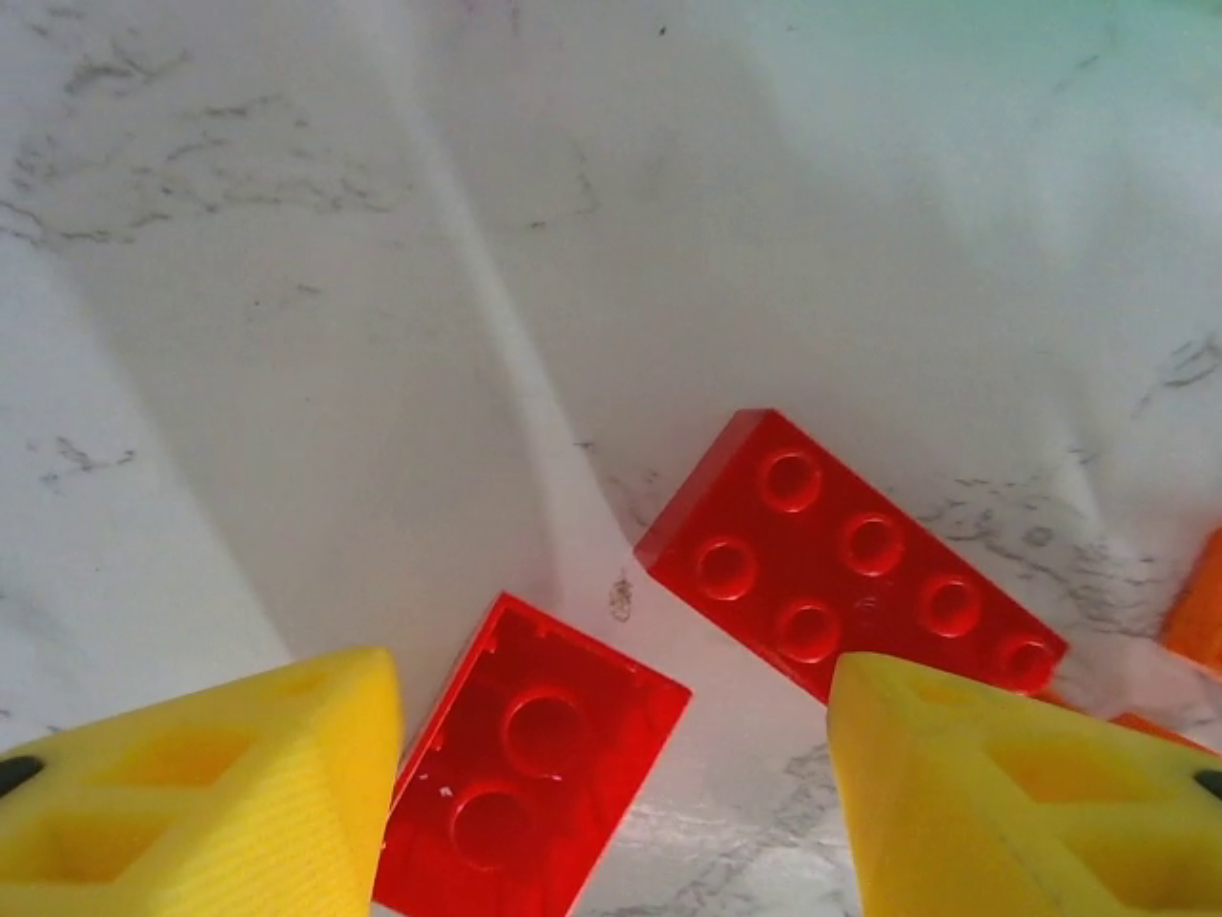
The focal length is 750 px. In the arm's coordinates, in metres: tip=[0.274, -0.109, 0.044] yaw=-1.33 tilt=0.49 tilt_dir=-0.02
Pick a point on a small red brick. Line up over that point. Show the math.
Small red brick: pixel (526, 774)
Spot straight below the gripper: (603, 655)
Offset right in the image ~ -0.012 m
Offset up in the image ~ -0.018 m
Image right, in the arm's axes = (cos(yaw), sin(yaw)) = (cos(-1.33), sin(-1.33)) = (0.238, -0.971)
Image up, in the arm's axes = (-sin(yaw), cos(yaw)) = (0.971, 0.238)
Move = offset right * image right + offset up * image up = -0.012 * (0.238, -0.971) + (-0.018) * (0.971, 0.238) = (-0.020, 0.007) m
Target = tip + move = (0.274, -0.109) + (-0.020, 0.007) = (0.254, -0.102) m
Length of the move = sqrt((-0.020)**2 + 0.007**2) = 0.021 m
Lined up already (within 0.02 m)? 0.021 >= 0.02, so no
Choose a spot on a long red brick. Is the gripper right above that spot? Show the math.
Long red brick: pixel (850, 566)
Spot straight below the gripper: (603, 655)
Offset right in the image ~ 0.037 m
Offset up in the image ~ 0.013 m
Image right, in the arm's axes = (cos(yaw), sin(yaw)) = (cos(-1.33), sin(-1.33)) = (0.238, -0.971)
Image up, in the arm's axes = (-sin(yaw), cos(yaw)) = (0.971, 0.238)
Move = offset right * image right + offset up * image up = 0.037 * (0.238, -0.971) + 0.013 * (0.971, 0.238) = (0.021, -0.033) m
Target = tip + move = (0.274, -0.109) + (0.021, -0.033) = (0.295, -0.142) m
Length of the move = sqrt(0.021**2 + (-0.033)**2) = 0.039 m
Lined up (within 0.02 m)? 0.039 >= 0.02, so no
